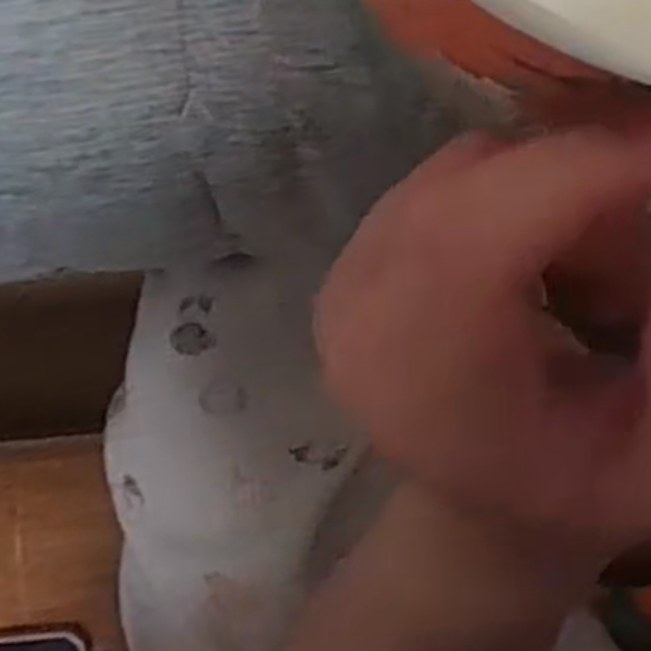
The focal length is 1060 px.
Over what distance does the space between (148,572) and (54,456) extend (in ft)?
0.567

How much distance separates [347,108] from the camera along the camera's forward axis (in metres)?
0.285

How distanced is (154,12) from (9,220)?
0.081 metres

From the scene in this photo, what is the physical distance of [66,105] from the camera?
0.933 ft

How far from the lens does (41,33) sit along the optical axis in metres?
0.281

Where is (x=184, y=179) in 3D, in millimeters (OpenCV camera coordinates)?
(-39, -42, 306)

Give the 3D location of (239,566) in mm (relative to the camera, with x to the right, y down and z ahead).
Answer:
(-34, 99, 448)

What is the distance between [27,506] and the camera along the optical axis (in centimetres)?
61.3

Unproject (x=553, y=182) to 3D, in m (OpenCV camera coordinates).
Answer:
(0.034, -0.021, 0.155)

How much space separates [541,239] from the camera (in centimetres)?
15.5

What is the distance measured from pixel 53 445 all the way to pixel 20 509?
0.126 ft

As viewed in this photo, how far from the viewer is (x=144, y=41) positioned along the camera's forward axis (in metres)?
0.281

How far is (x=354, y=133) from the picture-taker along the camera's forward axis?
0.290 m

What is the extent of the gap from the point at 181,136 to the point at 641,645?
415mm

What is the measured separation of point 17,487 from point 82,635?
0.094m

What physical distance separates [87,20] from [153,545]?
251mm

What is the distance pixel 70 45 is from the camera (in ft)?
0.922

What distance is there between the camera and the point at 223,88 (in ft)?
0.934
